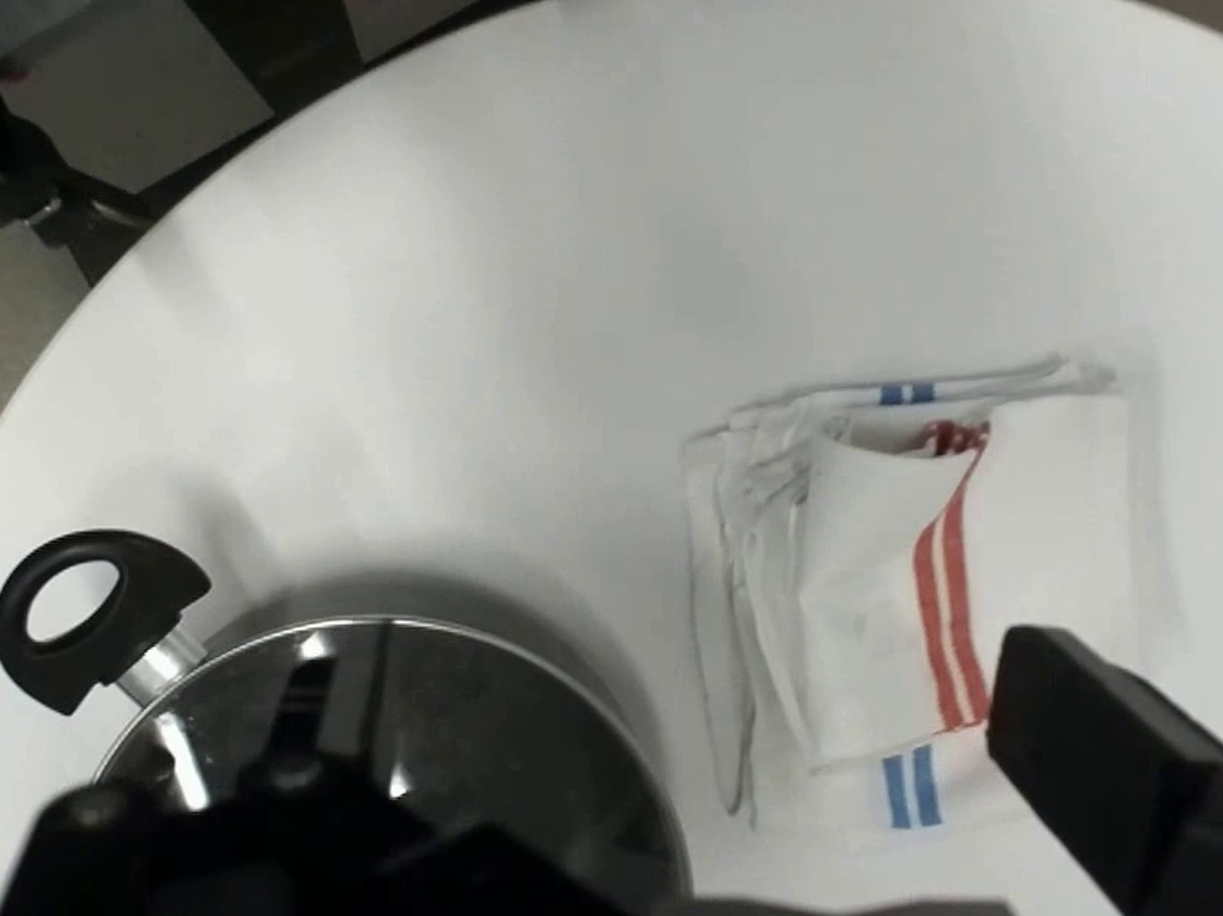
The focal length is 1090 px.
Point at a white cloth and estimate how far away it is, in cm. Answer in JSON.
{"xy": [804, 481], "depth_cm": 46.9}
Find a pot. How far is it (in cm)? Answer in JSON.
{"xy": [466, 704], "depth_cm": 48.6}
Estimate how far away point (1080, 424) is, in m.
0.475
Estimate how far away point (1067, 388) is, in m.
0.489
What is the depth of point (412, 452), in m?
0.515
